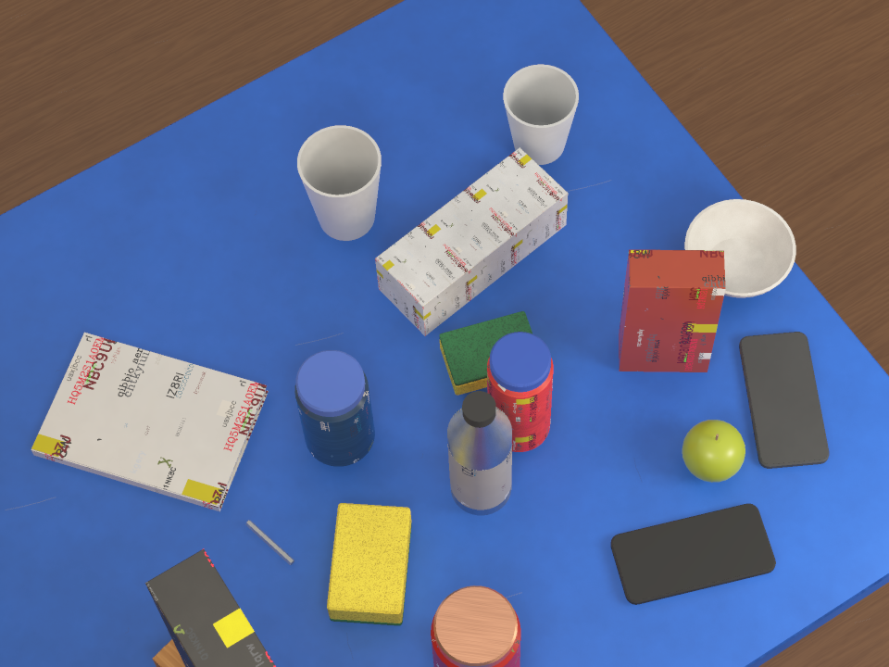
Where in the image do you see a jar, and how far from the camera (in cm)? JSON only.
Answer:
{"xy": [476, 630], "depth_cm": 172.3}

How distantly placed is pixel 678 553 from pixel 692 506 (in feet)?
0.178

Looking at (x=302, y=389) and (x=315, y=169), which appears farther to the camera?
(x=315, y=169)

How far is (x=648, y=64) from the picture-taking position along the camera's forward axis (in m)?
2.957

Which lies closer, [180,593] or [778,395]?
[180,593]

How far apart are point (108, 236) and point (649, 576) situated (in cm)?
66.3

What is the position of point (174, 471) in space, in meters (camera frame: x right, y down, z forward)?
(-0.262, 0.134, 1.907)

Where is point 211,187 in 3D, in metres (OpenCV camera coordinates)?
(-0.245, -0.153, 2.066)

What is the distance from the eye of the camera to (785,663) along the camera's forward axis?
253.7 cm

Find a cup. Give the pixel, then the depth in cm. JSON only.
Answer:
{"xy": [342, 172], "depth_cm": 202.7}

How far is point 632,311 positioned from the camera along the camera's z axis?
6.041ft

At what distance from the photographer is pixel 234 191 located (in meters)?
2.064

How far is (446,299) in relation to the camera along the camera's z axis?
195.3cm

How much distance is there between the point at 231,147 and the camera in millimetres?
2088

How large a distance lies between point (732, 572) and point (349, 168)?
1.859 feet

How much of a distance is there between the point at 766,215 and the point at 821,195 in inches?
34.67

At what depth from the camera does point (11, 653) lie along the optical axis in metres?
1.844

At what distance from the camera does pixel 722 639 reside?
6.011 feet
